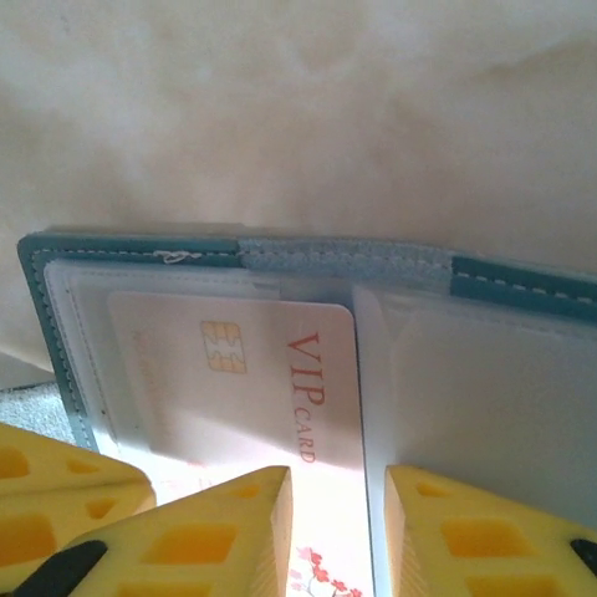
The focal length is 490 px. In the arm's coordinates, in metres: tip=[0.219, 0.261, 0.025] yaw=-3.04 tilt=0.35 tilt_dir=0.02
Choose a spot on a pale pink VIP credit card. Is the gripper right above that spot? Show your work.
Pale pink VIP credit card: pixel (243, 384)
Going straight down, the gripper lands at: (350, 464)
Error right in the image ≈ -0.024 m
Error up in the image ≈ 0.013 m
Image right, in the arm's axes = (cos(yaw), sin(yaw)) = (cos(-3.04), sin(-3.04)) = (-0.995, -0.101)
Image up, in the arm's axes = (-sin(yaw), cos(yaw)) = (0.101, -0.995)
Move = error right × image right + error up × image up = -0.024 × (-0.995, -0.101) + 0.013 × (0.101, -0.995) = (0.025, -0.011) m
Target = tip + move = (0.219, 0.261) + (0.025, -0.011) = (0.244, 0.250) m
Length of the move = √(0.025² + (-0.011)²) = 0.027 m
Lined up (within 0.02 m)? 0.027 ≥ 0.02, so no
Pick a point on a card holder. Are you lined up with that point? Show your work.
Card holder: pixel (572, 394)
Going straight down, the gripper lands at: (350, 464)
Error right in the image ≈ 0.037 m
Error up in the image ≈ 0.025 m
Image right, in the arm's axes = (cos(yaw), sin(yaw)) = (cos(-3.04), sin(-3.04)) = (-0.995, -0.101)
Image up, in the arm's axes = (-sin(yaw), cos(yaw)) = (0.101, -0.995)
Move = error right × image right + error up × image up = 0.037 × (-0.995, -0.101) + 0.025 × (0.101, -0.995) = (-0.034, -0.029) m
Target = tip + move = (0.219, 0.261) + (-0.034, -0.029) = (0.185, 0.232) m
Length of the move = √((-0.034)² + (-0.029)²) = 0.045 m
Lined up (within 0.02 m)? 0.045 ≥ 0.02, so no
